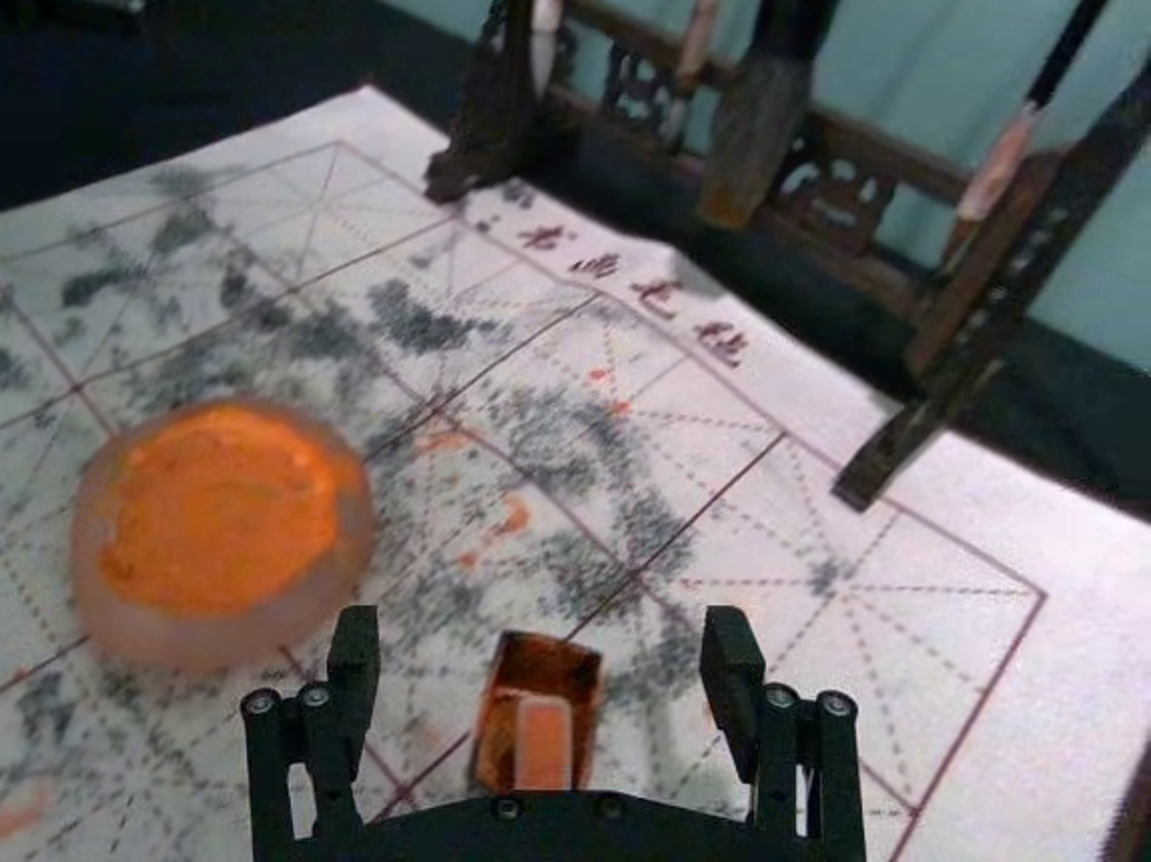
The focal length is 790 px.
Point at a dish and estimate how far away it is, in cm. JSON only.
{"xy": [171, 648], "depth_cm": 22.0}
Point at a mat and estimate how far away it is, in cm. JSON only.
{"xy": [871, 590], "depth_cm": 26.2}
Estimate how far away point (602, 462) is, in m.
0.290
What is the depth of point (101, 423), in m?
0.293
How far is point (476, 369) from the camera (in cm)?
32.3
